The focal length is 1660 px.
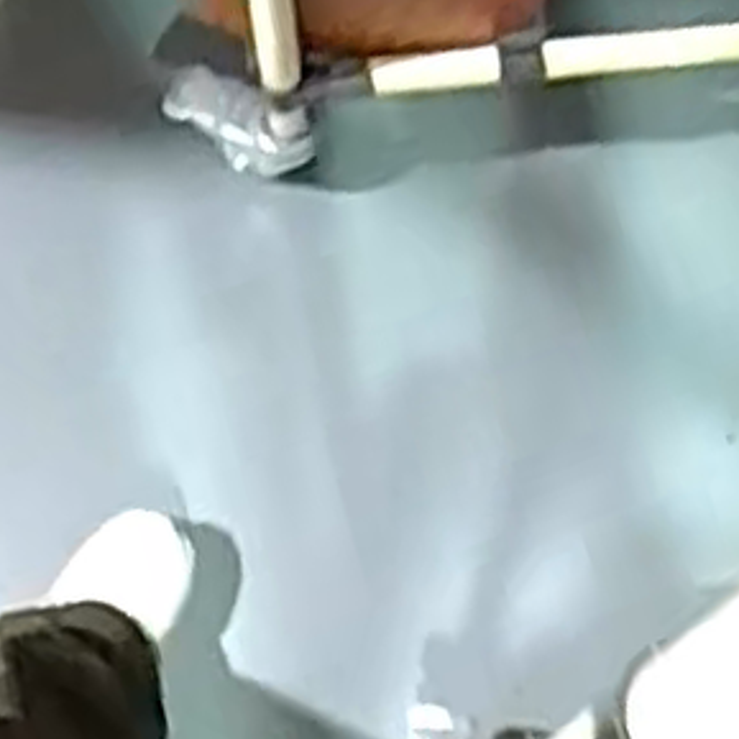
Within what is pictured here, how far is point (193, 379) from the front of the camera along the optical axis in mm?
1313

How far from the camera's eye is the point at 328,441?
1.316 metres

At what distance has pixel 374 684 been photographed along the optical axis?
127.5 cm

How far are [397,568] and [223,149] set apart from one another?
353 millimetres

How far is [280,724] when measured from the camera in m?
1.248

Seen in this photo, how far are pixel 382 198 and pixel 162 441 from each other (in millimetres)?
260

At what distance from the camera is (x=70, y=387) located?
1308 mm

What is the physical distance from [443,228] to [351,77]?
17.6cm

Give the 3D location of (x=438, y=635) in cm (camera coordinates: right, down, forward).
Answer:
(5.2, 20.3, 128.1)

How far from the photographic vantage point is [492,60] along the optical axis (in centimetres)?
120.5

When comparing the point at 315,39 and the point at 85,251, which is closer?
the point at 315,39

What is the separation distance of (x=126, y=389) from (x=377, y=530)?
0.744ft

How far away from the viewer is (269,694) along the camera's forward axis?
125.0 centimetres

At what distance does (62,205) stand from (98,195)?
0.096ft

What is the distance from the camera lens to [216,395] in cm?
131.5

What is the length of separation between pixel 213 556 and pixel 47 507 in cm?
14.0

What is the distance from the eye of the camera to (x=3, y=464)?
1.305 metres

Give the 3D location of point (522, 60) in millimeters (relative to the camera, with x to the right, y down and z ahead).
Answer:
(111, -225, 1204)

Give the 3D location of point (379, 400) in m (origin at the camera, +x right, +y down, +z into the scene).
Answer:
(0.008, 0.024, 1.316)

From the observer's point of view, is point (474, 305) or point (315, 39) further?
point (474, 305)
